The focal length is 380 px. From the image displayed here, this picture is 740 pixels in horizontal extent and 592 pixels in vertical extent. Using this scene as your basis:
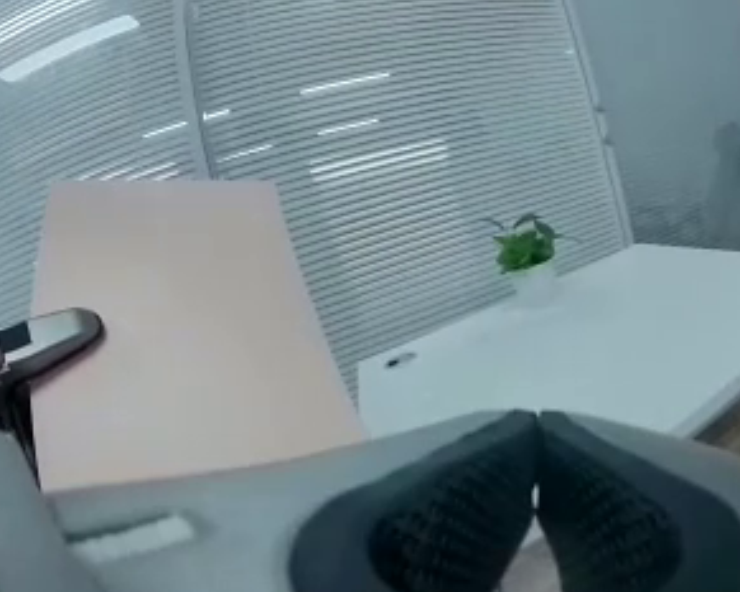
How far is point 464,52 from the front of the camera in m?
0.920

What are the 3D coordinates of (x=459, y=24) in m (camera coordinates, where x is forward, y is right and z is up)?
(0.904, 0.194, 0.758)

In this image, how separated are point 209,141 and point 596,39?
3.855 ft

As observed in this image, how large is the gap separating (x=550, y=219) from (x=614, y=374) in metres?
0.688

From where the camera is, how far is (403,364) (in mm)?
801

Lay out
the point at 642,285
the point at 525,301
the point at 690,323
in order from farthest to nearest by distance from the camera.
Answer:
the point at 525,301 → the point at 642,285 → the point at 690,323

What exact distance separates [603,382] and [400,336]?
0.663 meters

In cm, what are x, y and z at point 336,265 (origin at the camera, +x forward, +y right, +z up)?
(103.2, -8.5, 7.6)

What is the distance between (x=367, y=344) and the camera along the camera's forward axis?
107.1cm

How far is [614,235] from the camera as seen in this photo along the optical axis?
102.5 cm

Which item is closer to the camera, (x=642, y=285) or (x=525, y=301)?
(x=642, y=285)

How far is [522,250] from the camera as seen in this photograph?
74.9 centimetres

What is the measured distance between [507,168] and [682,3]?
1079mm

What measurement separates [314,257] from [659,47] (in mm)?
1358

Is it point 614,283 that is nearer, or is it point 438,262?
point 614,283

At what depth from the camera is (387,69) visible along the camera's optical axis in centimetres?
93.3

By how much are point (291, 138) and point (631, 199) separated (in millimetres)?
1038

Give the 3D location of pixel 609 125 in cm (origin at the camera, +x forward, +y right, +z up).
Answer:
(94.9, 71.2, 52.9)

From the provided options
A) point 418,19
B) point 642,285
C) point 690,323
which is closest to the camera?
point 690,323

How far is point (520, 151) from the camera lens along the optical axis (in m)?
0.977

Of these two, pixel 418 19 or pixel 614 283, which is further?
pixel 418 19

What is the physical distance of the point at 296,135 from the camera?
0.967m

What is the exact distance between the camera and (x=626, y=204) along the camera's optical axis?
999 millimetres
